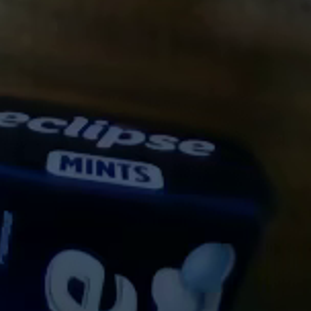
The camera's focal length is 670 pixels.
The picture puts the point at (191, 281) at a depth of 7.9 centimetres.
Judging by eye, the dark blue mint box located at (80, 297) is 7.9 centimetres from the camera.
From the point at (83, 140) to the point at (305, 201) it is 3.7 centimetres.
